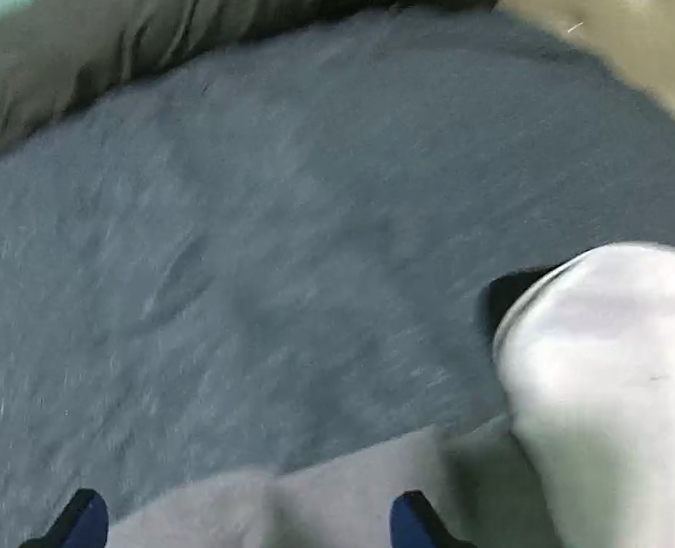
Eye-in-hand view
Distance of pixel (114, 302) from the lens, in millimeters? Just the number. 294
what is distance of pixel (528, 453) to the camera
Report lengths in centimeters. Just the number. 15.1
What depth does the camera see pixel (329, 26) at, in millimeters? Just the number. 566
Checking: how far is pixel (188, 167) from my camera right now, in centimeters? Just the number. 39.0
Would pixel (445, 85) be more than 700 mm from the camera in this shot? no
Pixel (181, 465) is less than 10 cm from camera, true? no
